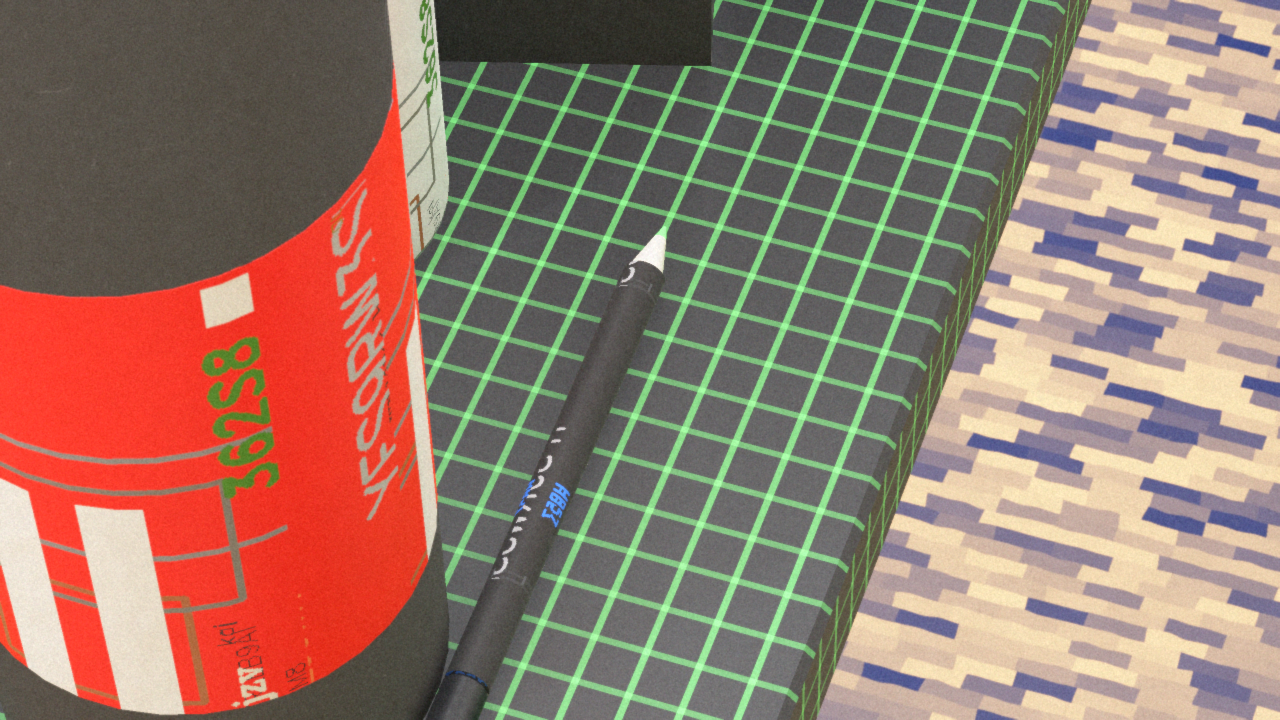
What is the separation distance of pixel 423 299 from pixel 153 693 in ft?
0.47

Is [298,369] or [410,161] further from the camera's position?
[410,161]

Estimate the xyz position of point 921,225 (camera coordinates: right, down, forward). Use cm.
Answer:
(5.9, -2.8, 77.5)

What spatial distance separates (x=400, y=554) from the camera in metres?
0.66

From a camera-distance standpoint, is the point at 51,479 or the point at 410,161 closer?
the point at 51,479

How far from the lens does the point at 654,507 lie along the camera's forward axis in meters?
0.73

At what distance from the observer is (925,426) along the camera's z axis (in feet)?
2.53

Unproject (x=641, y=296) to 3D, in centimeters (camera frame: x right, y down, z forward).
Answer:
(0.0, -1.3, 75.3)

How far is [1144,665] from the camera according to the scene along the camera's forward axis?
72.15 inches

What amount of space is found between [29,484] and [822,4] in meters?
0.27

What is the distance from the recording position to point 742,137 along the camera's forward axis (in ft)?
2.60

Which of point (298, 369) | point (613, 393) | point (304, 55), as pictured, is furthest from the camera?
point (613, 393)

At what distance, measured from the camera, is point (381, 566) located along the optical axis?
2.131ft

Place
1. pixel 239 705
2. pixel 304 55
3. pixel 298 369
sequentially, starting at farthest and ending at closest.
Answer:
pixel 239 705 → pixel 298 369 → pixel 304 55

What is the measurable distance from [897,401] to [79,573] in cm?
19.4

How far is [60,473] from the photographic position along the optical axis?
0.60 m

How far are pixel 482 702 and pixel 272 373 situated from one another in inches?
4.95

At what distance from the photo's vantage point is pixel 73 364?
0.58 m

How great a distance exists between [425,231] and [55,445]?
0.596 feet

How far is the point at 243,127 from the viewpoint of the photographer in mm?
545

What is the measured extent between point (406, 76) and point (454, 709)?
0.419ft

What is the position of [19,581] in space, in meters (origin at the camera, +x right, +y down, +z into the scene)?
(-0.107, 0.038, 0.634)
